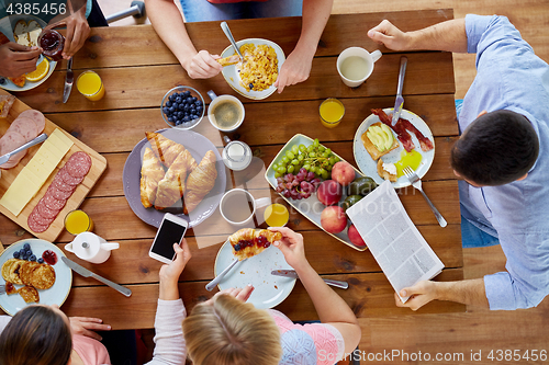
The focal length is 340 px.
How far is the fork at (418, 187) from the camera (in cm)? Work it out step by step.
Opposite edges: (405, 167), (446, 225)
Actual size ≈ 28.8 cm
Apparent size = √((446 - 405)² + (225 - 167)²) = 71 px
Depth = focal length × actual size / apparent size = 340 × 28.8 / 71 = 137.9 cm
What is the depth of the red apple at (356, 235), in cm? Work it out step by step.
Opposite edges: (350, 225), (364, 247)
Actual size ≈ 10.2 cm
Apparent size = √((364 - 350)² + (247 - 225)²) = 26 px
Depth = focal length × actual size / apparent size = 340 × 10.2 / 26 = 133.4 cm
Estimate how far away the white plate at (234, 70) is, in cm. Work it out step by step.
Opposite edges: (220, 56), (285, 56)
Actual size ≈ 27.5 cm
Apparent size = 285 - 220 = 65 px
Depth = focal length × actual size / apparent size = 340 × 27.5 / 65 = 143.8 cm
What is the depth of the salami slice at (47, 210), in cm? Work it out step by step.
Opposite edges: (38, 202), (56, 216)
Actual size ≈ 9.3 cm
Apparent size = √((56 - 38)² + (216 - 202)²) = 23 px
Depth = focal length × actual size / apparent size = 340 × 9.3 / 23 = 137.5 cm
